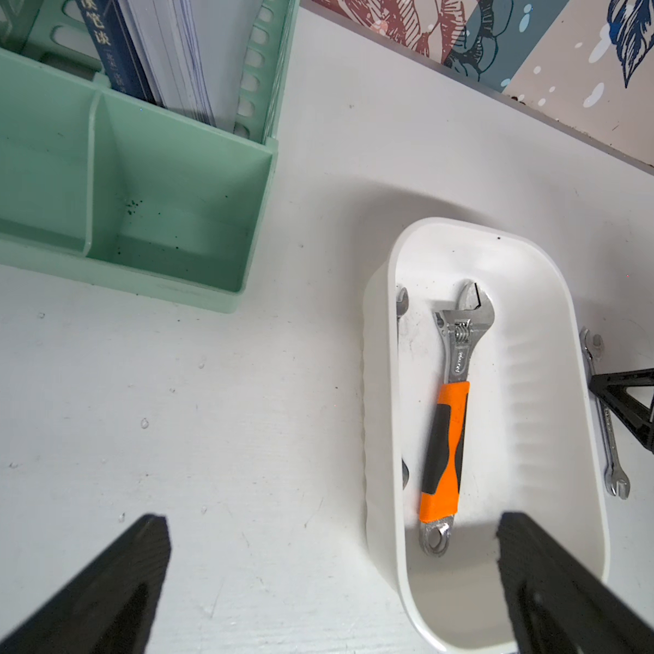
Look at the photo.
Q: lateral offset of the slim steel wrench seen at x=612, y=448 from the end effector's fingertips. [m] Right 0.274 m.
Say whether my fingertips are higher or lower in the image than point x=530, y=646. Higher.
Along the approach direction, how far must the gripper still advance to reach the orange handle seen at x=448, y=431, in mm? 155 mm.
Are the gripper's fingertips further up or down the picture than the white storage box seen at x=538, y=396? Down.
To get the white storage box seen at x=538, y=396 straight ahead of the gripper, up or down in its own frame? Down.
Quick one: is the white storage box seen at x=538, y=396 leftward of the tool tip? No.
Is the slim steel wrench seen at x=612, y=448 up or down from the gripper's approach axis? Down.
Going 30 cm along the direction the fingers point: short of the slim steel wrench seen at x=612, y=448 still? No.
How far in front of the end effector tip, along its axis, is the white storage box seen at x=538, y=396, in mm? 175 mm.
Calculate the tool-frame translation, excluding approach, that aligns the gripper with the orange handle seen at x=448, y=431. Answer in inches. Right 3.5 in, then down 4.5 in.
